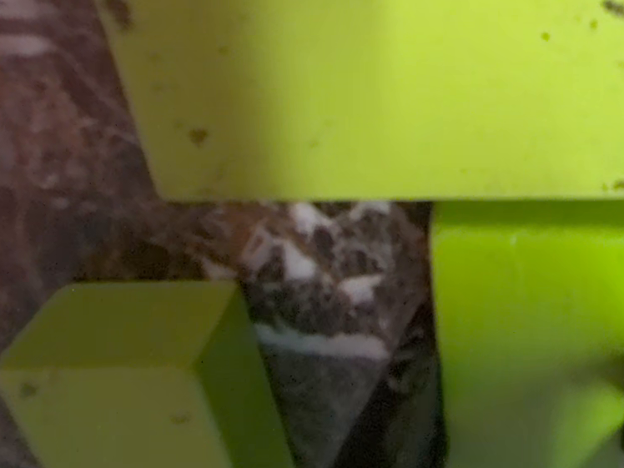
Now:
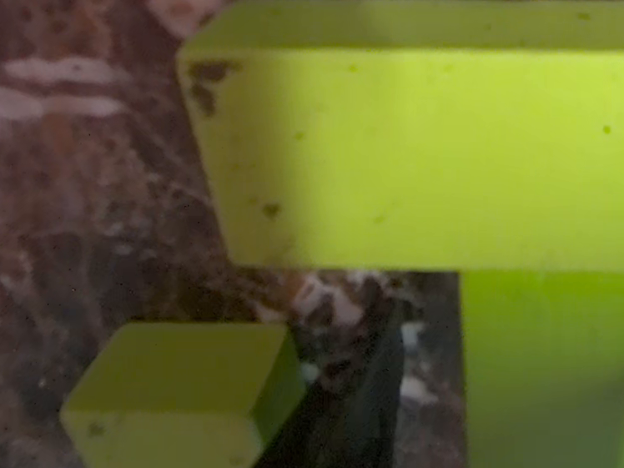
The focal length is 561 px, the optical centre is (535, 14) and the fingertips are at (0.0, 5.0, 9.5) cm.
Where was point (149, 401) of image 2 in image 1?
[87, 357]
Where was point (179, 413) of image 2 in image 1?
[118, 368]
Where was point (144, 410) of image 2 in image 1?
[79, 365]
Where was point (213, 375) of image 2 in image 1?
[153, 328]
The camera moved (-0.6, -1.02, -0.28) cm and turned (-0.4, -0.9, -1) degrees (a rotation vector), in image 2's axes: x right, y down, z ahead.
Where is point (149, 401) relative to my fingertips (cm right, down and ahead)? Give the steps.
In image 1: (87, 357)
Lens distortion: small
With the camera's turn undone = (87, 357) rotated by (0.4, 0.9, 1) degrees = (97, 340)
Shift in y = 340 - 401 = -61 px
Pixels from centre = 340 - 14 = 326 px
Depth = (focal length × move down - pixels from centre × move ahead) / shift = (561 × (-1.02) - 326 × (-0.28)) / (-61) = (-572.22 - (-91.28)) / (-61) = -480.94 / (-61) = 7.9 cm
Right of the camera ≈ -5.4 cm
Down from the camera ≈ 5.1 cm
From the fingertips = (right, down, depth) - fingertips = (-5.4, 5.1, 7.9) - (0.0, 5.0, 9.5) = (-5.4, 0.1, -1.6) cm
Between the fingers? no
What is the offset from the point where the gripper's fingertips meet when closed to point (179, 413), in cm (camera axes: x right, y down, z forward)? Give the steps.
In image 1: (118, 368)
Lens distortion: small
With the camera's turn undone = (118, 368) rotated by (0.4, 0.9, 1) degrees = (127, 351)
Shift in y = 351 - 413 = -62 px
Pixels from centre = 351 - 14 = 337 px
Depth = (focal length × move down - pixels from centre × move ahead) / shift = (561 × (-1.02) - 337 × (-0.28)) / (-62) = (-572.22 - (-94.36)) / (-62) = -477.86 / (-62) = 7.7 cm
Right of the camera ≈ -4.9 cm
Down from the camera ≈ 5.2 cm
From the fingertips = (right, down, depth) - fingertips = (-4.9, 5.2, 7.7) - (0.0, 5.0, 9.5) = (-4.9, 0.2, -1.8) cm
Between the fingers? maybe
